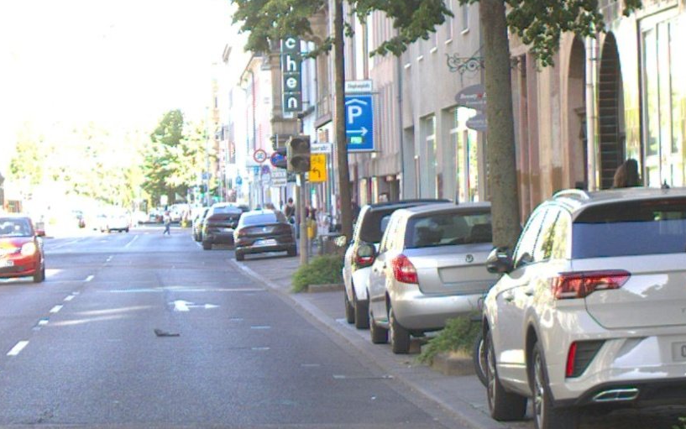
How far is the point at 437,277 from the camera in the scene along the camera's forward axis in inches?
1147

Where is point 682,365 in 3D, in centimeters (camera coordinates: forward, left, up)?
(1672, -196, -87)

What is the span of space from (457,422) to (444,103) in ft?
160

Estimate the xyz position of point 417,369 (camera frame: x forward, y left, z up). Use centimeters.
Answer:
(2630, -68, -141)

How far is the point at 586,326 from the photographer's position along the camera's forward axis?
16811 mm

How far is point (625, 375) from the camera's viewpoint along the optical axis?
659 inches

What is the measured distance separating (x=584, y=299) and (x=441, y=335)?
550 inches

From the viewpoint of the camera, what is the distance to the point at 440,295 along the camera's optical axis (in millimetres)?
29085

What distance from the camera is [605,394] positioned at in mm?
16985

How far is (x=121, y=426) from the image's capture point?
1939 centimetres

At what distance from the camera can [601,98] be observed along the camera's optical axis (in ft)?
147

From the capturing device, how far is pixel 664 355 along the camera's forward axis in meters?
16.7

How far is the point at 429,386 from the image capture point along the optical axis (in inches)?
932

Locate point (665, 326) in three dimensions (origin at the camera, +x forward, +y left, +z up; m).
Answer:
(16.74, -1.86, -0.65)
